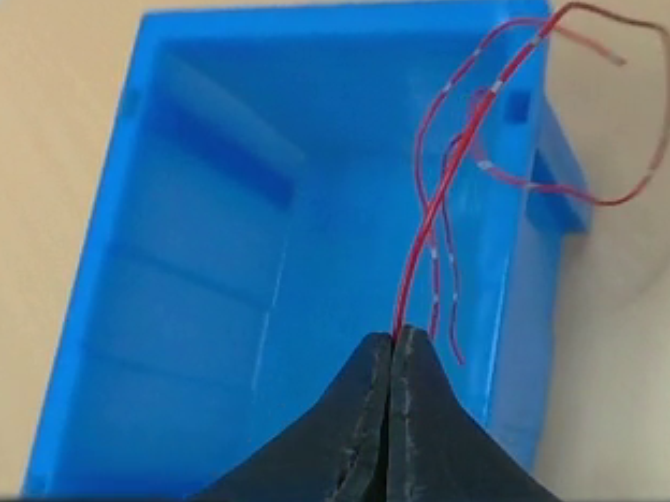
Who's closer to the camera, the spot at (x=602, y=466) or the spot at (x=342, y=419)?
the spot at (x=342, y=419)
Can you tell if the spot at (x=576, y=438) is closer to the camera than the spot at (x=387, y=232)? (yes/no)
yes
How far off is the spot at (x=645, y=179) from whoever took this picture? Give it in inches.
about 13.0 inches
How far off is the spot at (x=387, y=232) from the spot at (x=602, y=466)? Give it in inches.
about 5.2 inches
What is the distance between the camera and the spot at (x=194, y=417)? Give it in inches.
about 13.3 inches
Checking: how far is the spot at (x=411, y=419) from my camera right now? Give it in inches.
about 3.9 inches
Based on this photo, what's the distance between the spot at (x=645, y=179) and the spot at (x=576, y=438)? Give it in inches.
about 4.2 inches
